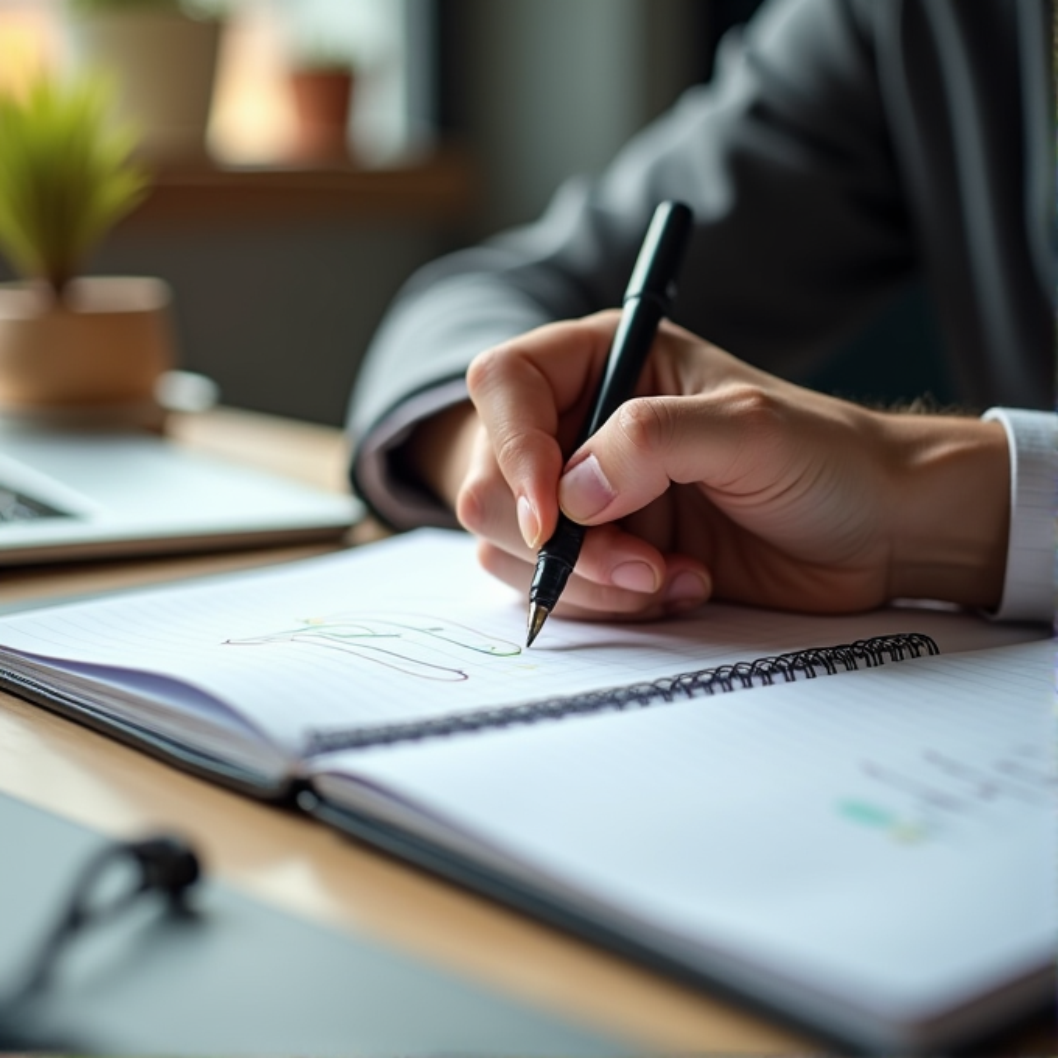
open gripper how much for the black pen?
about 1.0 cm
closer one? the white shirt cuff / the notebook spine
the notebook spine
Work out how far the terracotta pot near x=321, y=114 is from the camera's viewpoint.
about 168.5 cm
